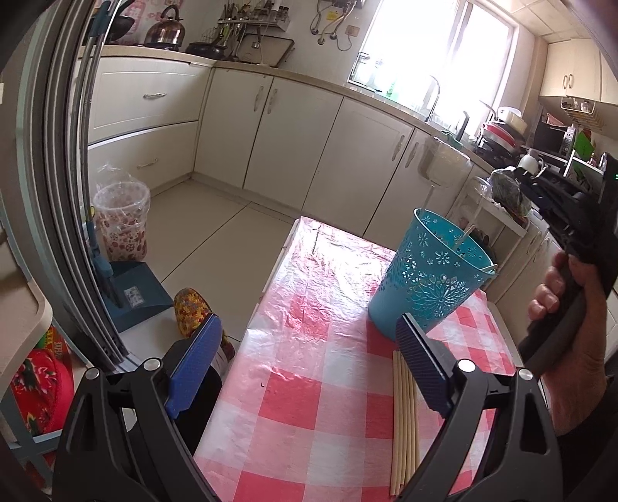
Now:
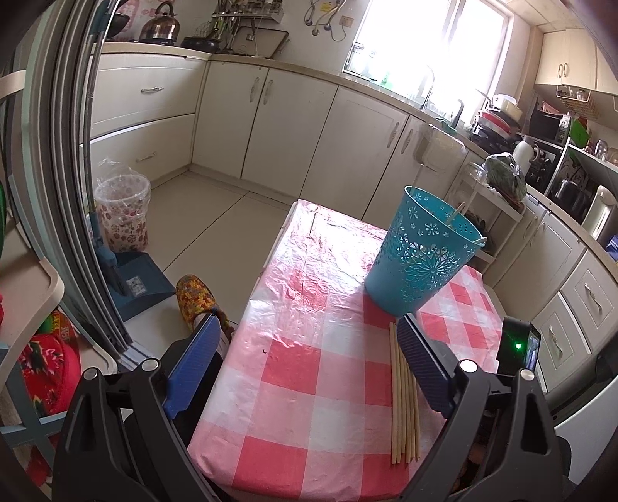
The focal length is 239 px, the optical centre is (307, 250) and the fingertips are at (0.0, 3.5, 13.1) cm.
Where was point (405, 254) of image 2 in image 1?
[413, 282]
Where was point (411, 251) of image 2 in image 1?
[419, 280]
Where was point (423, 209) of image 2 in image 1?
[434, 236]
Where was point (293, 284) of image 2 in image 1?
[293, 311]
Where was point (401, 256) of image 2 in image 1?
[408, 284]
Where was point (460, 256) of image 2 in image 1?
[470, 286]
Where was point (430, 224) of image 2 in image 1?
[441, 253]
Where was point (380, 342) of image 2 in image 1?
[383, 372]
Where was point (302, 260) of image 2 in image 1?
[304, 285]
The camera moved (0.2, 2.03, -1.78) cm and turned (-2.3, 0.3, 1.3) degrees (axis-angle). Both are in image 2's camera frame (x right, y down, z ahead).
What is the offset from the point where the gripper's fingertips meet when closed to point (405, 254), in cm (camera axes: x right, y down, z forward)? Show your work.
In image 1: (413, 282)
Lens distortion: too large to triangulate
Estimated depth ≈ 28.0 cm
Right of the camera ≈ 12.3 cm
Down from the camera ≈ 0.5 cm
From the fingertips = (right, down, depth) - fingertips = (12.3, 0.5, 28.0) - (0.0, 3.5, 13.1) = (12.3, -3.0, 14.9) cm
Between the fingers? no
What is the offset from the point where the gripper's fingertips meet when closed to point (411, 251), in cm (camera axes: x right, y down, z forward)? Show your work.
In image 1: (419, 280)
Lens distortion: too large to triangulate
Estimated depth ≈ 27.3 cm
Right of the camera ≈ 12.8 cm
Down from the camera ≈ 0.1 cm
From the fingertips = (right, down, depth) - fingertips = (12.8, 0.1, 27.3) - (0.0, 3.5, 13.1) = (12.8, -3.4, 14.2) cm
Between the fingers? no
